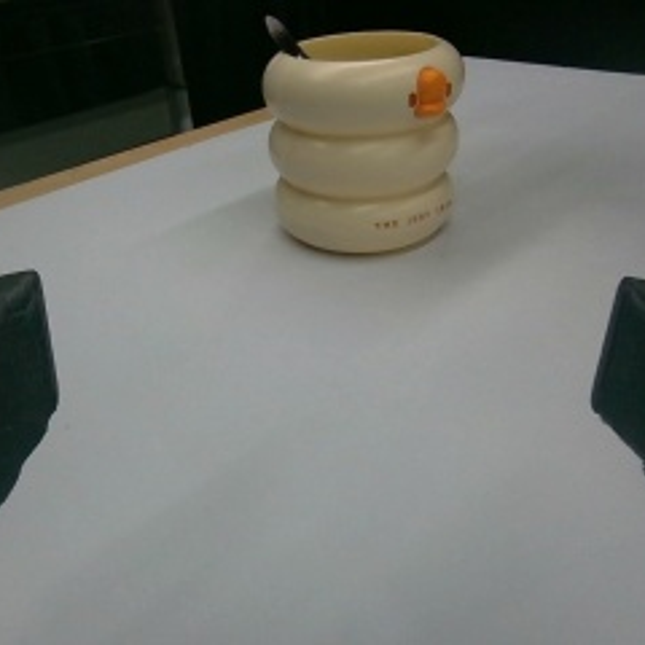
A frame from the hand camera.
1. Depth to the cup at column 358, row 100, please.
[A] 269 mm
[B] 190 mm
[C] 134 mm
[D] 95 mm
[A] 269 mm
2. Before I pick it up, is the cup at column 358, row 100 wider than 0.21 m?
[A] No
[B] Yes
[A] No
